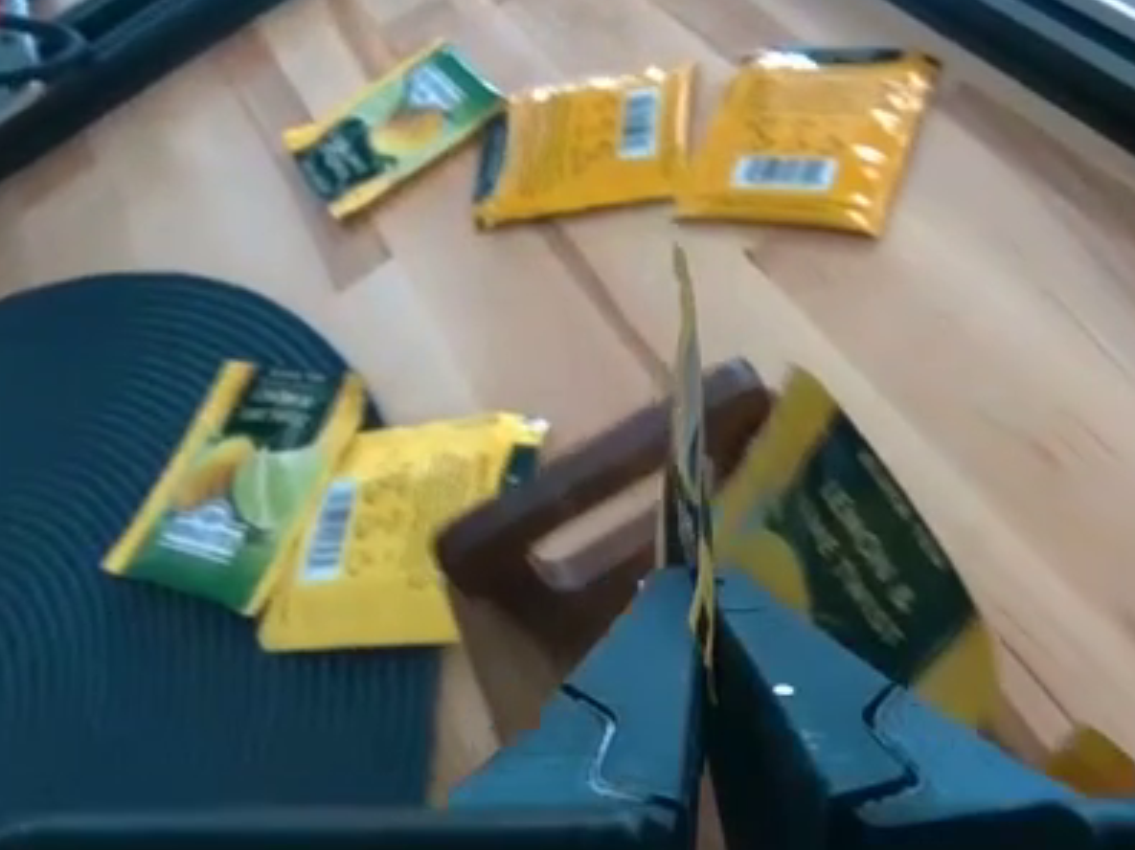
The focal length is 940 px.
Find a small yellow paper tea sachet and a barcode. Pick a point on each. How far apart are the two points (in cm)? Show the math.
Small yellow paper tea sachet: pixel (208, 541), depth ≈ 26.5 cm
Barcode: pixel (762, 173), depth ≈ 27.9 cm
Gap across the image ≈ 19.3 cm
Depth gap = 27.9 - 26.5 = 1.4 cm
Straight-line distance = √(gap across the image² + depth gap²) = √(19.3² + 1.4²) = 19.4 cm
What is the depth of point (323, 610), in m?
0.241
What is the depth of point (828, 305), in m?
0.254
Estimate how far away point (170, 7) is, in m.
0.426
